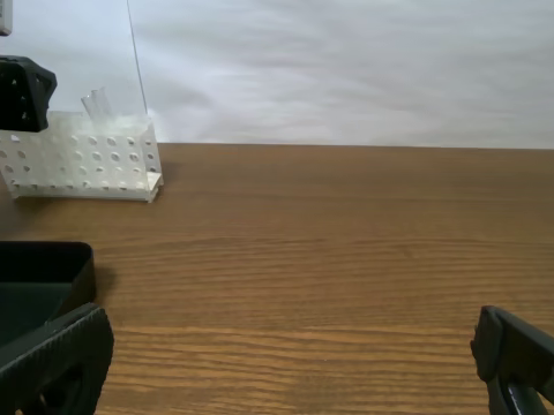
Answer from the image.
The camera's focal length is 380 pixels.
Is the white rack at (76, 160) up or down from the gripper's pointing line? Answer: down
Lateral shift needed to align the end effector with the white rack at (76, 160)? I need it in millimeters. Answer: left 260 millimeters
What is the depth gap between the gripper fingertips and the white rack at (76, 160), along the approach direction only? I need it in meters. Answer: 0.342 meters
